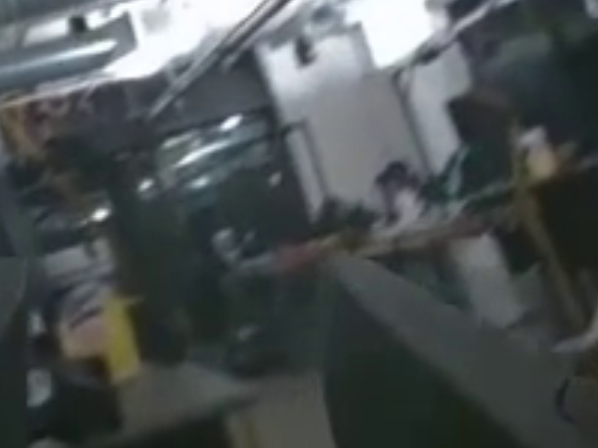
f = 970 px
- If I'm looking through this camera, how far away is point 435,31? Tell me briefly.
- Estimated at 5.13 m.
- Tell me the distance from the viewpoint to point 180,129. Tell me briefly.
- Maybe 4.92 m.
- Depth ordering question: point 536,416 in front of point 411,168 relative to the camera? (yes/no)
- yes
- Who's closer to the camera, point 1,318 or point 228,67? Tell me briefly.
- That's point 1,318.
